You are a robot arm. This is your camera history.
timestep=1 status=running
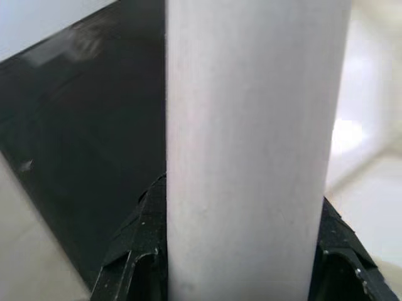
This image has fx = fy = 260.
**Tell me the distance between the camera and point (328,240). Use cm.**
6.3 cm.

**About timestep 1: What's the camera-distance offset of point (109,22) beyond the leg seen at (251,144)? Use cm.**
41.5 cm.

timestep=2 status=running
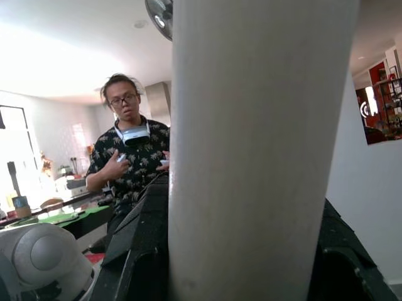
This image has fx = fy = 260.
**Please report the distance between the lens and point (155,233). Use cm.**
6.2 cm.

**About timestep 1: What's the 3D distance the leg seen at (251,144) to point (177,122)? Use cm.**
1.7 cm.

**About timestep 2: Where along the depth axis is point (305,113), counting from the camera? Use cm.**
5.4 cm.

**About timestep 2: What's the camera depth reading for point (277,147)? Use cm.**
5.4 cm.

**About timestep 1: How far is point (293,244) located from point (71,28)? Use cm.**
54.5 cm.

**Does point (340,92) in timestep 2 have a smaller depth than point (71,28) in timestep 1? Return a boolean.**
True

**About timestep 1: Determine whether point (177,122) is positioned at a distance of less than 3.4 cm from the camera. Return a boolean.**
False

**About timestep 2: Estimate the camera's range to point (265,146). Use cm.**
5.3 cm.

